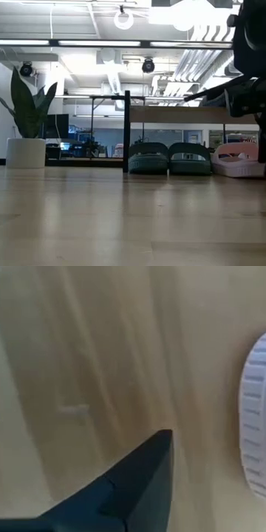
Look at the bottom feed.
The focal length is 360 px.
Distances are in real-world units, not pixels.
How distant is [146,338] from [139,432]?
29 mm

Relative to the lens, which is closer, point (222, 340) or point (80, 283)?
point (80, 283)

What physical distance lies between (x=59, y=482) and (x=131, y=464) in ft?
0.11

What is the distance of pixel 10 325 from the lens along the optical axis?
94 mm

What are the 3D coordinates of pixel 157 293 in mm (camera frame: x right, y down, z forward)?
(8, -32, 108)

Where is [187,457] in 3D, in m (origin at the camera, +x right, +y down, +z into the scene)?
(0.019, 0.020, 0.123)

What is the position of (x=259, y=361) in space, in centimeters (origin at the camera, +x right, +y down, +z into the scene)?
(4.4, -1.3, 11.7)

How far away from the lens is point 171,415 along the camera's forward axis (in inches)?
4.63

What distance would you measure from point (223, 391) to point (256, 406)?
0.53 inches

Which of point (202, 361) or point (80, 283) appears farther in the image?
point (202, 361)

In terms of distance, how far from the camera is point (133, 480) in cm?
7.2

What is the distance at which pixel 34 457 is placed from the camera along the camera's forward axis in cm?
10.2

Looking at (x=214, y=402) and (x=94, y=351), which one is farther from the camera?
(x=214, y=402)

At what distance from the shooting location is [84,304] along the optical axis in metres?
0.10

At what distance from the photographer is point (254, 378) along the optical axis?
0.386ft

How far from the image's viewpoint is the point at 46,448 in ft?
0.34

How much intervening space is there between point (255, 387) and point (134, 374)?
1.66 inches

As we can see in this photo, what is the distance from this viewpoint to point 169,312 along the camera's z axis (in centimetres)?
11.0

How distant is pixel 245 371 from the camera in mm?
121

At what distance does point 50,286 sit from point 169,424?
0.180 feet

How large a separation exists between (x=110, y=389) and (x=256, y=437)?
53 millimetres
